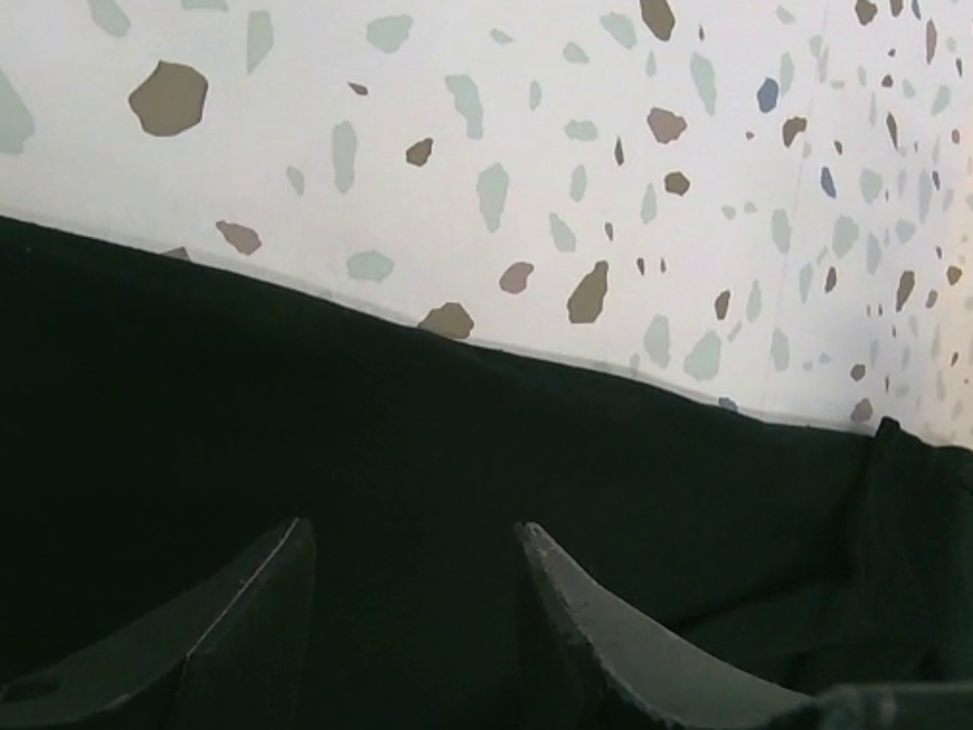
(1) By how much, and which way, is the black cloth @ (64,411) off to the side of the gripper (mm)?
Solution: For the black cloth @ (64,411): 72 millimetres to the left.
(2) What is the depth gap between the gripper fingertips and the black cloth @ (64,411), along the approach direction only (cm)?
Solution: It's 2.4 centimetres.
